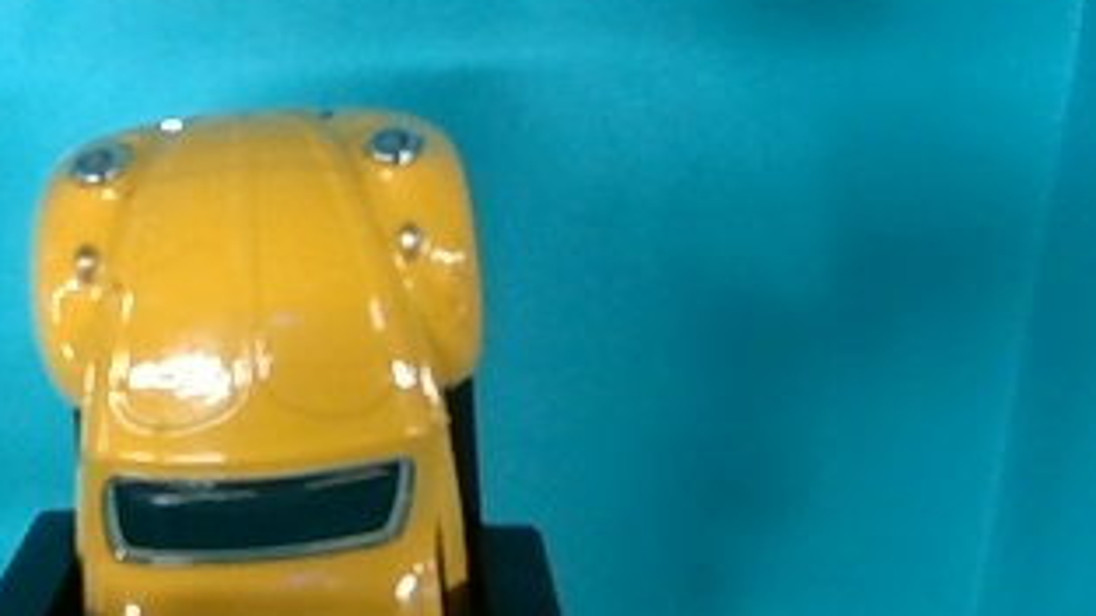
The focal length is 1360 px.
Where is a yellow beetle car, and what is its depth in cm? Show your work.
Position in the image: (257, 281)
Edge pixels: (78, 533), (463, 533)
Size in pixels = 463 - 78 = 385 px
Actual size ≈ 3.7 cm
Distance = focal length · actual size / size in pixels = 1360 · 3.7 / 385 = 13.1 cm
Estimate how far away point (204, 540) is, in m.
0.126
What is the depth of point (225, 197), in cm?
13.9
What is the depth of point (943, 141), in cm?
23.0
